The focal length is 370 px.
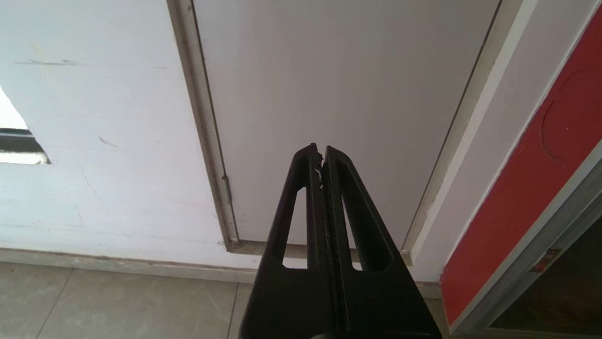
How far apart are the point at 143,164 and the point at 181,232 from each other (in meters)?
0.28

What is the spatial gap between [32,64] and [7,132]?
340 mm

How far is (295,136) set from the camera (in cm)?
80.9

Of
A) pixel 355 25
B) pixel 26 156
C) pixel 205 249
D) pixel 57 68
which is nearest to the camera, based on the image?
pixel 355 25

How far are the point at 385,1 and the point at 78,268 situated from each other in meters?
1.27

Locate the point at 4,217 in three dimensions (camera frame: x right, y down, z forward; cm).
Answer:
(-89.7, 14.5, 108.1)

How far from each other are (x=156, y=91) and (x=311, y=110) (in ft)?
1.00

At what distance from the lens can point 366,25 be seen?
0.62 meters

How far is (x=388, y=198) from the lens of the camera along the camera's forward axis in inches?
37.05

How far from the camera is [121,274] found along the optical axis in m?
1.24

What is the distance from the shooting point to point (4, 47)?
2.160ft

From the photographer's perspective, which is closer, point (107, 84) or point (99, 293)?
point (107, 84)

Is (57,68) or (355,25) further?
(57,68)

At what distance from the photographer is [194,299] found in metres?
1.20

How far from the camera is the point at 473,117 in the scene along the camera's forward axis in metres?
0.73

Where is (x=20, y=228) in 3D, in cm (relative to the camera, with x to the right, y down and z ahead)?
(-87.6, 18.3, 111.8)

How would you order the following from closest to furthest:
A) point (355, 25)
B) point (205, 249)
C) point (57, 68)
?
point (355, 25) < point (57, 68) < point (205, 249)

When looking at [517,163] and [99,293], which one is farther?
[99,293]

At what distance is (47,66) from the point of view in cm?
68.3

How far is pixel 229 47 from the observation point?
2.179 ft

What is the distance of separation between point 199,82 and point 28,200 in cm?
68.3

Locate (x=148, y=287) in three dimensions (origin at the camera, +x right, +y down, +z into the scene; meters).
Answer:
(-0.510, 0.393, 1.217)

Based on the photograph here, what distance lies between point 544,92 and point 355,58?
0.33 metres
